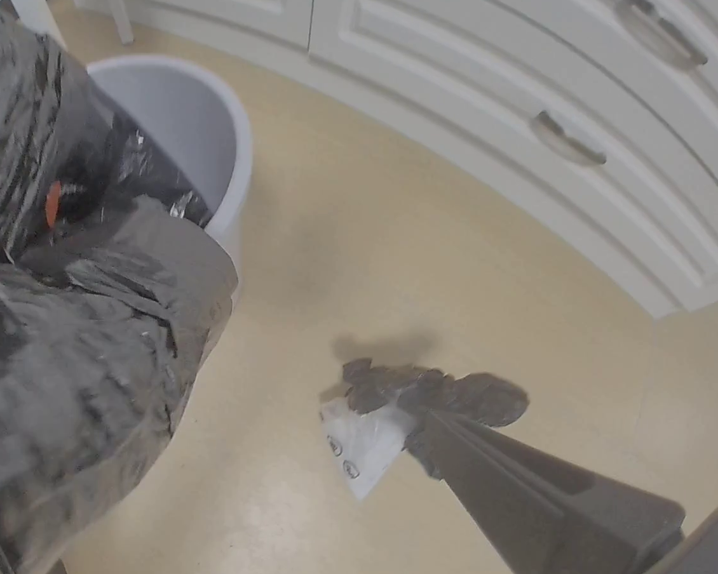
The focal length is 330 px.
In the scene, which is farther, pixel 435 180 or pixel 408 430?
pixel 435 180

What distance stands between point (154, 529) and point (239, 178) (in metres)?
0.391

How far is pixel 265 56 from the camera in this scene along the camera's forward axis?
1.632 feet

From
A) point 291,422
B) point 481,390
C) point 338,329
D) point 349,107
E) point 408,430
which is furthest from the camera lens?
point 349,107

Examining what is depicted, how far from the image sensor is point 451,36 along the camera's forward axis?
0.351 m

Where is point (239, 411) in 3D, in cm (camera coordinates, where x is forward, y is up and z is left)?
(34.7, -14.5, 13.0)

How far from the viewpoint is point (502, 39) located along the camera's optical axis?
32.7 cm

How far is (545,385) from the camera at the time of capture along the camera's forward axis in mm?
459

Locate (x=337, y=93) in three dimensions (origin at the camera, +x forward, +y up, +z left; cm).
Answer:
(51.6, 33.4, 2.3)

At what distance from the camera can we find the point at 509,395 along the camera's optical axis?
0.836 feet

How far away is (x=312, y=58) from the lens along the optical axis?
471 millimetres

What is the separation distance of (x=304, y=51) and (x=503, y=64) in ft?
1.030

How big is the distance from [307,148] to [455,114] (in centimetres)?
23.0

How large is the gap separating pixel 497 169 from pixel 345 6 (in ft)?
1.090

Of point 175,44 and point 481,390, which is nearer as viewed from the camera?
point 481,390

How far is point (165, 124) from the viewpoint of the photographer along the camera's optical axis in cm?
22.7

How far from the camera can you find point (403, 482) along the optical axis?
372mm

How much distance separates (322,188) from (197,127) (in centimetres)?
25.8

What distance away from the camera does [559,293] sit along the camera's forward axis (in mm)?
516

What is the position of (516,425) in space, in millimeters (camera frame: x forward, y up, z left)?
(431, -186, -221)

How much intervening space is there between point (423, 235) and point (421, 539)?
0.398m

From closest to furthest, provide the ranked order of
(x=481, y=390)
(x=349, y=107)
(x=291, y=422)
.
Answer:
(x=481, y=390), (x=291, y=422), (x=349, y=107)
